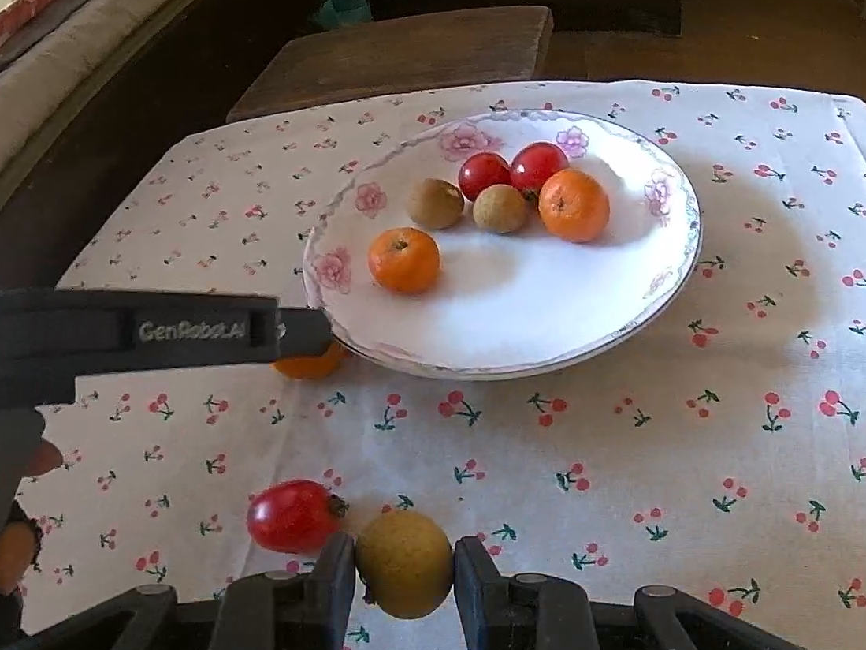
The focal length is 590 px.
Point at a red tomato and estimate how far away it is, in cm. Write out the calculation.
Position in the image: (292, 517)
Edges: (288, 552), (303, 479)
Size in the image = sqrt((303 - 288)**2 + (552 - 479)**2) = 75 px
True size ~ 2.8 cm
Distance from the camera = focal length * true size / size in the image = 590 * 2.8 / 75 = 22.0 cm
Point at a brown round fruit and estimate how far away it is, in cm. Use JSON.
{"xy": [498, 207], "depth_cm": 26.8}
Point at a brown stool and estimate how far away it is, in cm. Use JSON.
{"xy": [489, 43], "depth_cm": 41.4}
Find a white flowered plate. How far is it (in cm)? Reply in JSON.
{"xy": [524, 304], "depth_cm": 25.7}
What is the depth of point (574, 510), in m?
0.21
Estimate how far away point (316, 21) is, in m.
0.76
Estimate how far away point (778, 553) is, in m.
0.17
